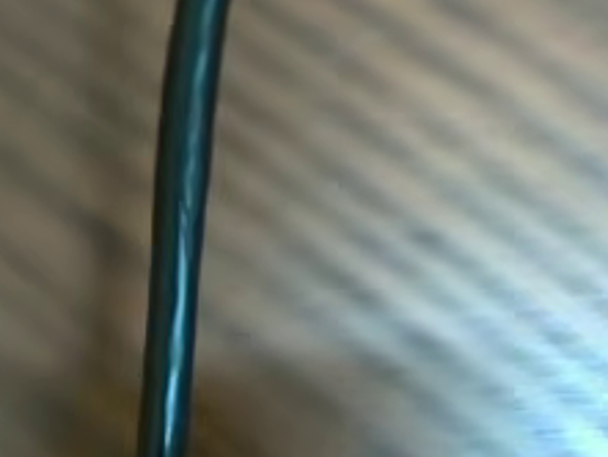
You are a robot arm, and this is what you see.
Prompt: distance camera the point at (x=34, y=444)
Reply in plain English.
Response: Roughly 10.1 centimeters.

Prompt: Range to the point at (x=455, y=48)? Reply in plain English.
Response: About 10.4 centimeters from the camera.

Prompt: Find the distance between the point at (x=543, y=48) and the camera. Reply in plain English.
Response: I'd estimate 10.4 centimeters.

